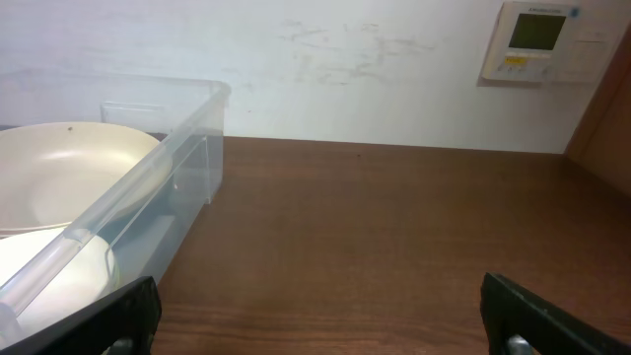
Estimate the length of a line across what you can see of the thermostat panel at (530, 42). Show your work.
Real size ≈ 13.7 cm
Edges: (491, 39), (568, 45)
Apparent size = √((568 - 491)² + (45 - 39)²) = 77 px
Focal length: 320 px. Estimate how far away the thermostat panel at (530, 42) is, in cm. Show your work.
Depth = focal length · real size / apparent size = 320 · 13.7 / 77 = 56.9 cm
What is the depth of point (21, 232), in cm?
24.7
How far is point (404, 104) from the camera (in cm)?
59.9
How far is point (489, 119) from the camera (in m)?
0.618
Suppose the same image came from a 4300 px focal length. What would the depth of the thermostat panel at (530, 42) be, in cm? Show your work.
Depth = focal length · real size / apparent size = 4300 · 13.7 / 77 = 765.1 cm
